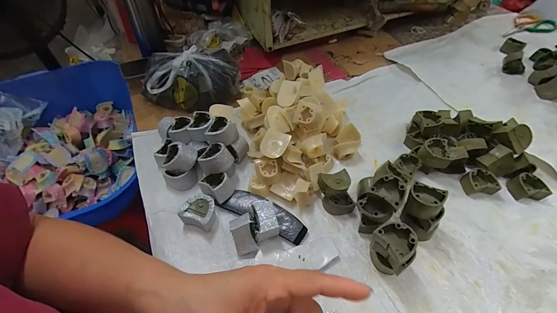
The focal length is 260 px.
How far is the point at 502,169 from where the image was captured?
441 millimetres

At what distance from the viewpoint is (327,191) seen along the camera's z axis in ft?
1.327

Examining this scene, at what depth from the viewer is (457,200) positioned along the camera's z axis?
0.430 meters

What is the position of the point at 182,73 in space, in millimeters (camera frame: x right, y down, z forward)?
(-196, -169, 532)

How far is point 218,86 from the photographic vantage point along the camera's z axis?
554 mm

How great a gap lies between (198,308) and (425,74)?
680mm

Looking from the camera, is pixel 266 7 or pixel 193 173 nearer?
pixel 193 173

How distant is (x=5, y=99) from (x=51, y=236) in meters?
0.813

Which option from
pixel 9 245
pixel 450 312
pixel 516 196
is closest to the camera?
pixel 9 245

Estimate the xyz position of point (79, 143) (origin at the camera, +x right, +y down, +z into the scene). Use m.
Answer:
(-0.502, -0.033, 0.663)

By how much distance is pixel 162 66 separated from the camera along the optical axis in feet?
1.805

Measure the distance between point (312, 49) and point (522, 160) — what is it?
52.7 centimetres

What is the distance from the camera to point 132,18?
0.672m

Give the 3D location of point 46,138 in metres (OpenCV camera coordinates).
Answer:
(-0.587, -0.047, 0.663)

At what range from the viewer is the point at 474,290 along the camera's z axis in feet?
1.125

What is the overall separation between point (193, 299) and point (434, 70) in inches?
28.02

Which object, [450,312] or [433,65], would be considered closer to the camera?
[450,312]

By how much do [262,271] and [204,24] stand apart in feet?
2.433

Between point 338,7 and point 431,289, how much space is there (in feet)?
2.539

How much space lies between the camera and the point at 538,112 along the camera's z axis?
0.546 m

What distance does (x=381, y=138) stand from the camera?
0.526 meters

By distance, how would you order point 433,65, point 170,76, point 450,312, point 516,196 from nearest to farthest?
point 450,312 < point 516,196 < point 170,76 < point 433,65

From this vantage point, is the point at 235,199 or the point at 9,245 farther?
the point at 235,199
